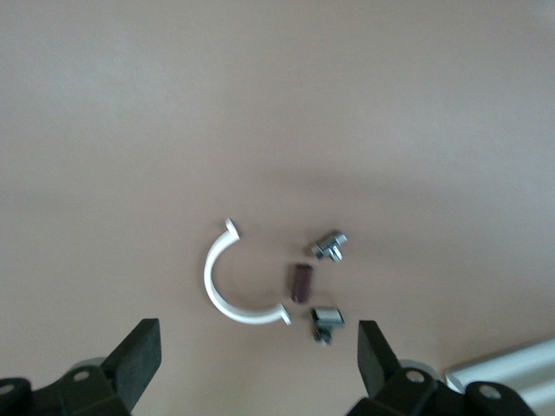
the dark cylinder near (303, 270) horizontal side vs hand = right
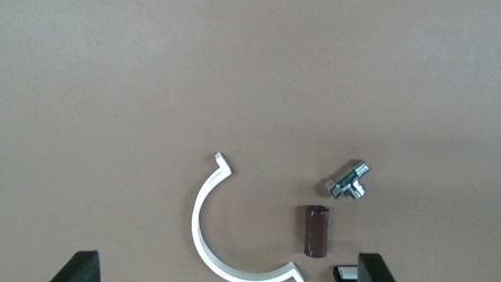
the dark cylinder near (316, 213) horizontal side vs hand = right
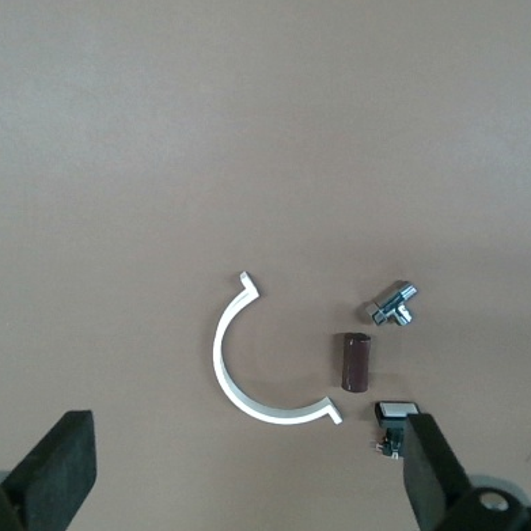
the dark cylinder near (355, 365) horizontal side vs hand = right
